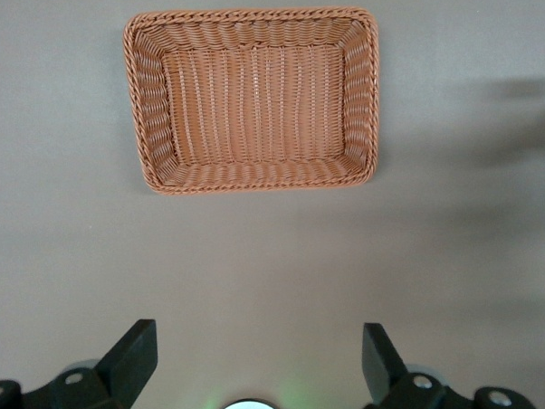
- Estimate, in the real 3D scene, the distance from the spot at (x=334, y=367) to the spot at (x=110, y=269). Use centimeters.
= 45.4
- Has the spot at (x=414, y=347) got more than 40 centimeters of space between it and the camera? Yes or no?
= Yes.
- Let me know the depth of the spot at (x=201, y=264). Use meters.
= 0.614
